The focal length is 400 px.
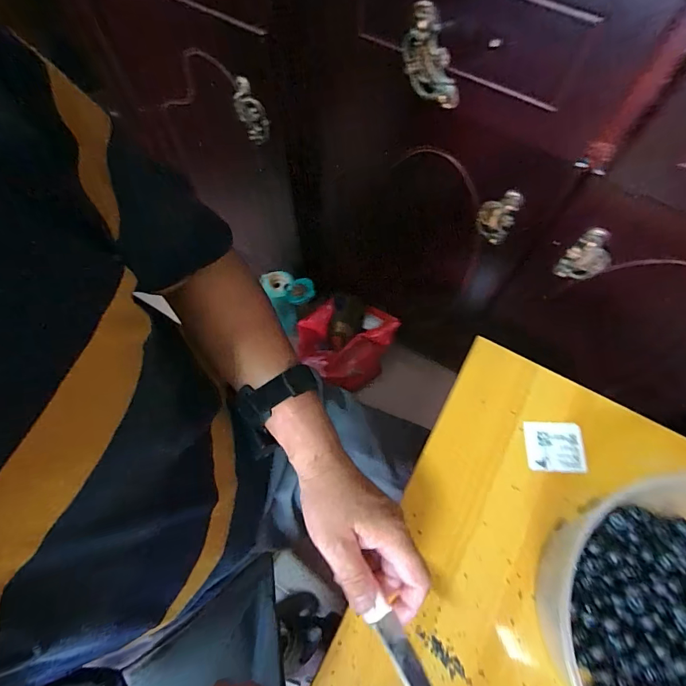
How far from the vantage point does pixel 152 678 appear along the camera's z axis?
406 mm

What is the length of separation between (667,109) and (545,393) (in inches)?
10.78

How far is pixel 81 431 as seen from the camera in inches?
7.38

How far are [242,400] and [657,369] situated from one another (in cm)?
58.2

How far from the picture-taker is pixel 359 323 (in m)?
0.905

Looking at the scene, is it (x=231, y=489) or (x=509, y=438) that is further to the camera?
(x=509, y=438)

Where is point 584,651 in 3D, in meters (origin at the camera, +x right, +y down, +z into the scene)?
(0.210, 0.267, 0.350)

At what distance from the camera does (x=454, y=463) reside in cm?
42.5

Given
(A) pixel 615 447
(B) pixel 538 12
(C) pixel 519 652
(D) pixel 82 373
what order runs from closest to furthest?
(D) pixel 82 373, (B) pixel 538 12, (C) pixel 519 652, (A) pixel 615 447

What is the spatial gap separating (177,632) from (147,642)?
3.0 centimetres

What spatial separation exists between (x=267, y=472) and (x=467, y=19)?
47.6cm

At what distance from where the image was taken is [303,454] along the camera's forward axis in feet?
1.087

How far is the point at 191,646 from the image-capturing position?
0.430m

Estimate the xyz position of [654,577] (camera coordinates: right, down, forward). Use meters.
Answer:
(0.273, 0.206, 0.355)

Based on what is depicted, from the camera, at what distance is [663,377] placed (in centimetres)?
57.2

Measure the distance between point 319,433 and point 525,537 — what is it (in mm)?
239

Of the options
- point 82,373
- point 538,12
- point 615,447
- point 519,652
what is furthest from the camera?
point 615,447

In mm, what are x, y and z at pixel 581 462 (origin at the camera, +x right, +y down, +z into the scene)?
(248, 124, 421)

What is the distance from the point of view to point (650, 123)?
341 mm

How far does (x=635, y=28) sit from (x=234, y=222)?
0.655 m

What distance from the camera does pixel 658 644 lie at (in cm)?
33.8

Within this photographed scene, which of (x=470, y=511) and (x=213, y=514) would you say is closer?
(x=213, y=514)

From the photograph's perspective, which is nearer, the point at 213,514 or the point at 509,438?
the point at 213,514
